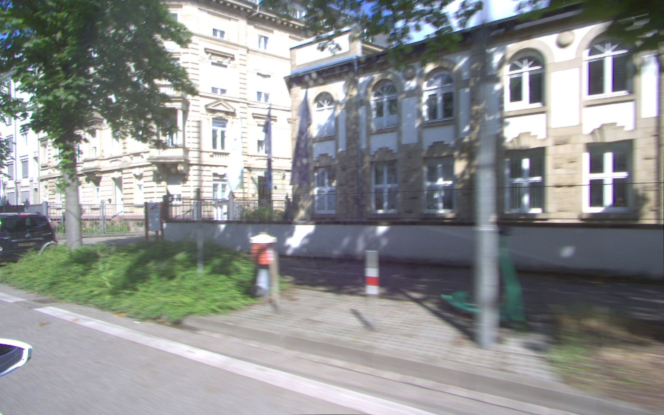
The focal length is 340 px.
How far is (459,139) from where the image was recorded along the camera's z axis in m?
13.5

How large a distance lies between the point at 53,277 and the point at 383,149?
1203 cm

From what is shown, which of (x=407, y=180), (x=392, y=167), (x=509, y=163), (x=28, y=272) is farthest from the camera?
(x=392, y=167)

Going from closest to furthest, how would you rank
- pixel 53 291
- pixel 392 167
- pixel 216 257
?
pixel 216 257 → pixel 53 291 → pixel 392 167

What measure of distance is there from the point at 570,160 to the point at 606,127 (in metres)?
1.38

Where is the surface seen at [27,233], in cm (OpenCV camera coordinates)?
(-921, 56, 1026)

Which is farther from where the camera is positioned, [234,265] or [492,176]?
[234,265]

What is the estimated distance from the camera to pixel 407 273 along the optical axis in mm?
7513

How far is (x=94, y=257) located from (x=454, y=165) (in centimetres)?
1241

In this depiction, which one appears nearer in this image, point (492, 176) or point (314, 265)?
point (492, 176)

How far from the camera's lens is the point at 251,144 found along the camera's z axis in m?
25.8

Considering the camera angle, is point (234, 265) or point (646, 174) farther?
point (646, 174)

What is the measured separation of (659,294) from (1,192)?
2214 inches

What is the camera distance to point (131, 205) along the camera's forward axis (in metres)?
25.0

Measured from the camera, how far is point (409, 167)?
47.7 ft

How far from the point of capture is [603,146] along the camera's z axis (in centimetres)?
1176

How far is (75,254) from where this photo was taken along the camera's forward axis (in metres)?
8.23

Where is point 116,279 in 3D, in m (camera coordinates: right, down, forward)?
(-4.16, 1.22, 6.54)

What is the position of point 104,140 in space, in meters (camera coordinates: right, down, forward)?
(-18.19, -5.64, 27.11)

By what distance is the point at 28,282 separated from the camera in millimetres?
7563

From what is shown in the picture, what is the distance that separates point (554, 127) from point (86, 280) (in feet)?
47.2

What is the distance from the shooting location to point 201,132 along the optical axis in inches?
225

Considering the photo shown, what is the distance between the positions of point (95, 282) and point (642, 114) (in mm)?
15667
